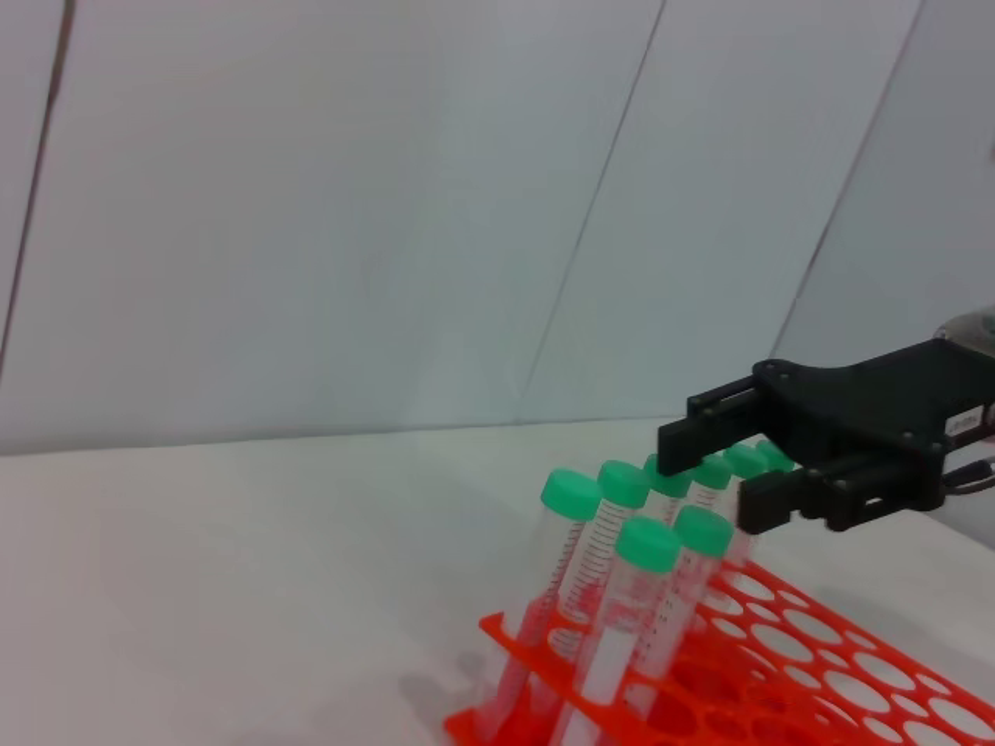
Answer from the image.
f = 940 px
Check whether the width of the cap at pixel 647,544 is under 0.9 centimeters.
No.
